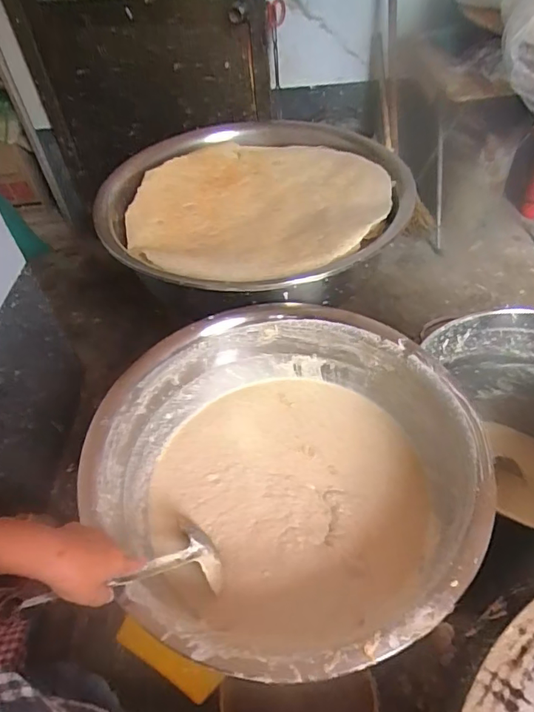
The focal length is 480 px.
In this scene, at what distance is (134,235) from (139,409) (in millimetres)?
492

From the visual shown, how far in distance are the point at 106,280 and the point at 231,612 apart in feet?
4.710

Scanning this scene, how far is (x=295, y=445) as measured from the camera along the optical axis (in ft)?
2.727

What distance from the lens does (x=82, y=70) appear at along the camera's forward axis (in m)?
1.567

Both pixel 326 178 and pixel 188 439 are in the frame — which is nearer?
pixel 188 439

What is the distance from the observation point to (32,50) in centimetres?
187.4

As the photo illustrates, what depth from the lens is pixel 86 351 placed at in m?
1.857

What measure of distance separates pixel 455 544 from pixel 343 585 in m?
0.170

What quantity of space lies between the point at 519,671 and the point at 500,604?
7.6 cm

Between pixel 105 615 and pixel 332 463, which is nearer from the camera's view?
pixel 332 463

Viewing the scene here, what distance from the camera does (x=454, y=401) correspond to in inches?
28.13

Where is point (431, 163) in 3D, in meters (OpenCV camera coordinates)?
(0.628, -0.738, 1.841)

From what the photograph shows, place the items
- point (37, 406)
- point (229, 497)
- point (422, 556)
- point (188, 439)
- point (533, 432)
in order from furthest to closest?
point (37, 406) → point (533, 432) → point (188, 439) → point (229, 497) → point (422, 556)

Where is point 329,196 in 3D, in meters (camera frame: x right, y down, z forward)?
(0.143, -0.365, 1.096)

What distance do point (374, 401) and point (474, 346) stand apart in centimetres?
40.2

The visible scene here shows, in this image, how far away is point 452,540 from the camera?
607 millimetres

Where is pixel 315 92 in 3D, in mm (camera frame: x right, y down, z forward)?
(206, -1111, 2027)

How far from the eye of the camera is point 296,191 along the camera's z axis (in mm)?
1159

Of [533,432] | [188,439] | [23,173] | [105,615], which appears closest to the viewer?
[188,439]

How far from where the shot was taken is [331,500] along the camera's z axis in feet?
2.486

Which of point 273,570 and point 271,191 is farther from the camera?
point 271,191

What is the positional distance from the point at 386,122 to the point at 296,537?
5.718 feet

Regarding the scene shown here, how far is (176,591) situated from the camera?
669 mm
